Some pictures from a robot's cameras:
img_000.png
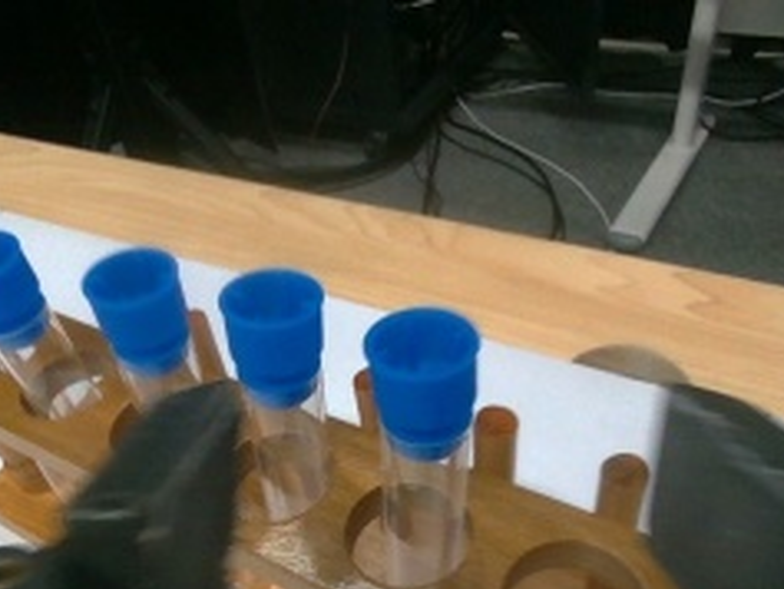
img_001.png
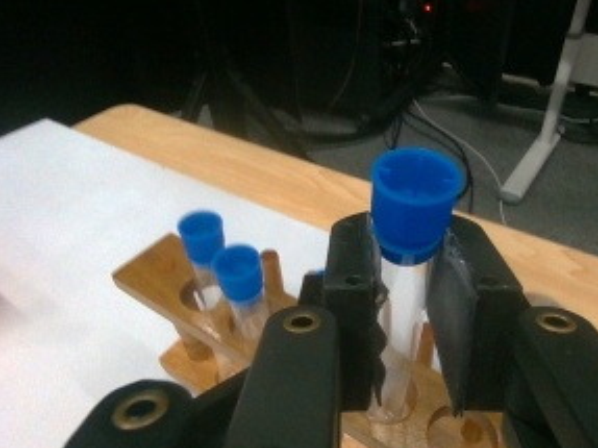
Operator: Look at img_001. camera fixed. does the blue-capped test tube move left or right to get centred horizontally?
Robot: Right.
